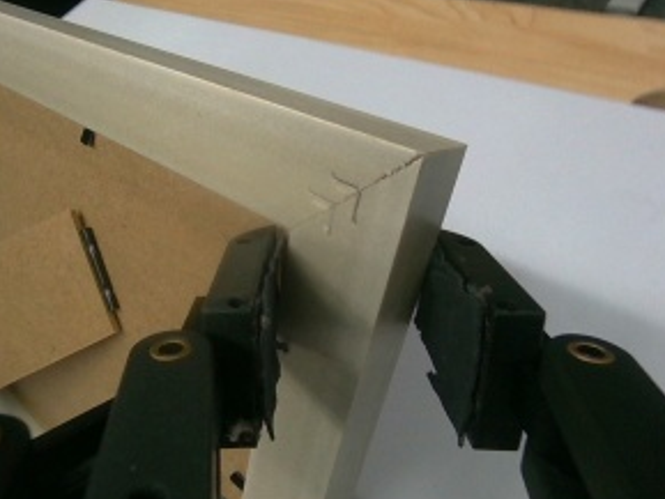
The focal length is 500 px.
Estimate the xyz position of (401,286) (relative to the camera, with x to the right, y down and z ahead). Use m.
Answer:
(0.013, 0.007, 0.094)

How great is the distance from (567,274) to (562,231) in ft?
0.080

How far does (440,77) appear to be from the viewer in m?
0.328

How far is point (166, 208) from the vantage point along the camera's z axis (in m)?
0.147

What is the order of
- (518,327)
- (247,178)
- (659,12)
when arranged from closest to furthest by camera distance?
(518,327) < (247,178) < (659,12)

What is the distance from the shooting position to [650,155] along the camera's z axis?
0.263m

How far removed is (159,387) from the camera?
0.061 m

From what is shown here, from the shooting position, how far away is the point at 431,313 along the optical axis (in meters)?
0.097

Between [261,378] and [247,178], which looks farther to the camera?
[247,178]

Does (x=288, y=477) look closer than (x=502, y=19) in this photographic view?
Yes

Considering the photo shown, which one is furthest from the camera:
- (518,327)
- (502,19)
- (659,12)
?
(659,12)

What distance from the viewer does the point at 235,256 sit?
0.090 metres

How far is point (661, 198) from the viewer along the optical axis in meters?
0.249

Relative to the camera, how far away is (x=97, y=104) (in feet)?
0.515

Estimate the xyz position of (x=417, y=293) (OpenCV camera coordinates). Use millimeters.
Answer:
(17, 9, 102)

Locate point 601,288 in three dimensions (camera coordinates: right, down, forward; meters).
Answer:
(0.120, 0.018, 0.231)

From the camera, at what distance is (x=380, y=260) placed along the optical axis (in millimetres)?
89

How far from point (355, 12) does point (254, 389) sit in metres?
0.412

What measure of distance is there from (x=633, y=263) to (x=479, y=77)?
15.0 cm

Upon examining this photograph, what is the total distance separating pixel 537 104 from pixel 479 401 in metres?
0.263

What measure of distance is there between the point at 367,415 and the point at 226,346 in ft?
0.157

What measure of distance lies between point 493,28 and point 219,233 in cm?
32.4

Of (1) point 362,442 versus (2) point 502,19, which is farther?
(2) point 502,19
